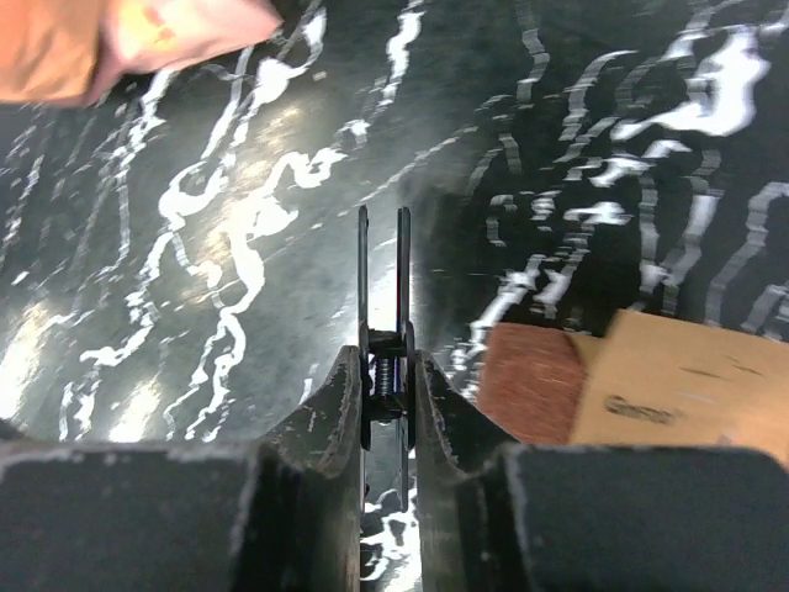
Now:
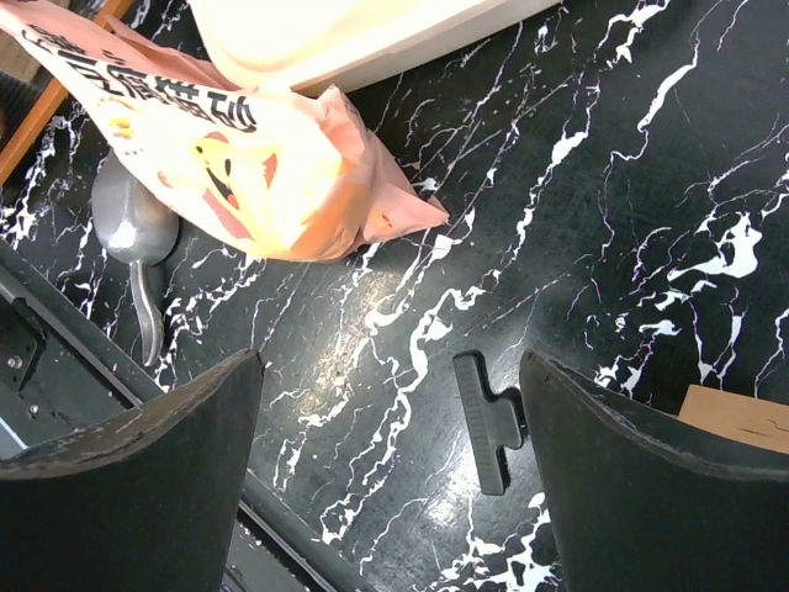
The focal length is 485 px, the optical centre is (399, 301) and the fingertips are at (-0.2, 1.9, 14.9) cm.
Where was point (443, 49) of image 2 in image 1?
out of view
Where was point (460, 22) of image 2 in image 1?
out of view
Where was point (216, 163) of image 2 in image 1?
out of view
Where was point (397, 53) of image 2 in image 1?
out of view
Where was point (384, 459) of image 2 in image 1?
[212, 405]
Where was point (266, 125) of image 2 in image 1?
out of view
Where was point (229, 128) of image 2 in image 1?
out of view
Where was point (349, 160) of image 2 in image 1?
out of view
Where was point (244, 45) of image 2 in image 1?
out of view
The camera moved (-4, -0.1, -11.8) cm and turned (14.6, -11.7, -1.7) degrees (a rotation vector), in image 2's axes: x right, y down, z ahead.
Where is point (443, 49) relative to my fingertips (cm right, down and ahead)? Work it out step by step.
Match in image 1: out of view, so can't triangulate
Depth by eye ≈ 33.1 cm
Right of the camera = (x - centre x) * depth / focal length = (443 - 399) * 33.1 / 485 = 3.0 cm
Down from the camera = (y - centre y) * depth / focal length = (49 - 301) * 33.1 / 485 = -17.2 cm
Offset = (right, down, depth) - fingertips = (3.0, -17.2, 33.1) - (-0.2, 1.9, 14.9) = (3.2, -19.1, 18.2) cm
Between the fingers? no
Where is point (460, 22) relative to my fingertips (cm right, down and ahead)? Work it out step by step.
Match in image 1: out of view, so can't triangulate
Depth by eye ≈ 28.1 cm
Right of the camera ≈ 3.6 cm
Down from the camera ≈ -16.3 cm
Offset = (right, down, depth) - fingertips = (3.6, -16.3, 28.1) - (-0.2, 1.9, 14.9) = (3.8, -18.2, 13.2) cm
Between the fingers? no
